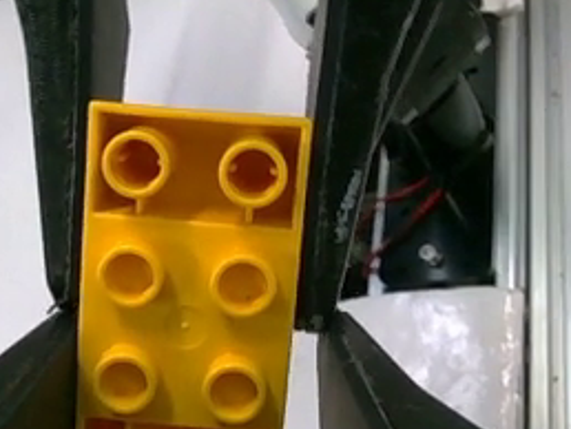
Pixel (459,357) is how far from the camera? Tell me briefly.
Roughly 19.1 inches from the viewpoint.
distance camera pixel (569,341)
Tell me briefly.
Around 18.5 inches.
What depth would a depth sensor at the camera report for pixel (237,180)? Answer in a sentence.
I'd estimate 4.9 inches.
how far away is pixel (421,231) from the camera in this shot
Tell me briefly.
About 21.0 inches.
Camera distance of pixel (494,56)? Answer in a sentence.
It's 22.6 inches away.
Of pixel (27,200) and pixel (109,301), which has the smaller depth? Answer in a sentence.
Pixel (109,301) is nearer the lens.
